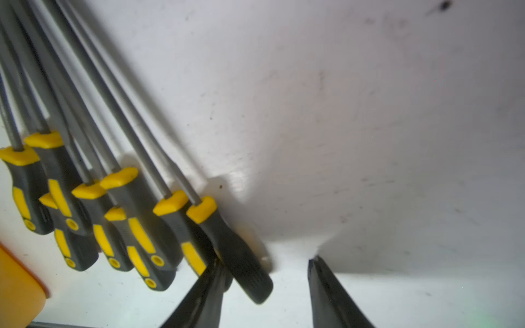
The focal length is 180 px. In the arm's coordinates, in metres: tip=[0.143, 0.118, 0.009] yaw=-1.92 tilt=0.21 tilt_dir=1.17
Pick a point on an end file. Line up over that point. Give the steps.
End file: at (227, 241)
Going straight down, the gripper lands at: (267, 254)
Offset right in the picture ≈ -0.019 m
Offset up in the picture ≈ 0.013 m
Picture right, in the arm's axes = (cos(yaw), sin(yaw)) = (cos(-1.92), sin(-1.92)) = (-0.342, -0.940)
Picture up, in the arm's axes = (-sin(yaw), cos(yaw)) = (0.940, -0.342)
Move = offset right × picture right + offset up × picture up = -0.019 × (-0.342, -0.940) + 0.013 × (0.940, -0.342) = (0.019, 0.013) m
New position = tip + move = (0.143, 0.118) + (0.019, 0.013) = (0.162, 0.131) m
Length of the move = √(0.019² + 0.013²) = 0.023 m
Lined up already (within 0.02 m)? 0.023 ≥ 0.02, so no
